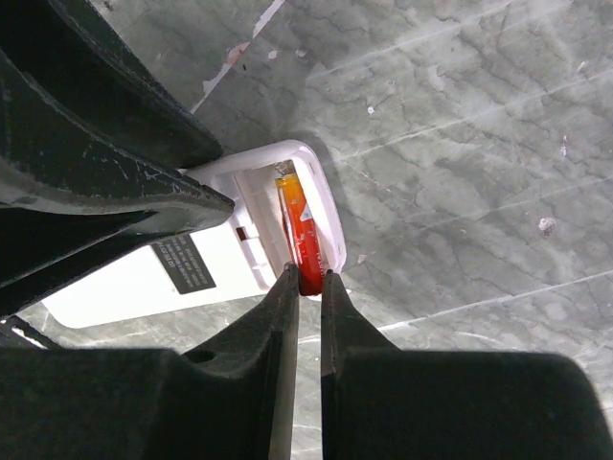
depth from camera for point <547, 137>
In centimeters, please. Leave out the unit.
13.0
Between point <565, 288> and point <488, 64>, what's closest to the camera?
point <488, 64>
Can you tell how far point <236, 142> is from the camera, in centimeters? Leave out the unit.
15.2
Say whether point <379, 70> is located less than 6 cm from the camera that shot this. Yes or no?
no
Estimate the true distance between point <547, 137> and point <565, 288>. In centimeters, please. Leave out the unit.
6.3
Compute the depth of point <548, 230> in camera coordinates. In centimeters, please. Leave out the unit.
14.4
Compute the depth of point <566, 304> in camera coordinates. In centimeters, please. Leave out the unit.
15.8
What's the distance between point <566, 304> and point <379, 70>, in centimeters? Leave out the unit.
11.6
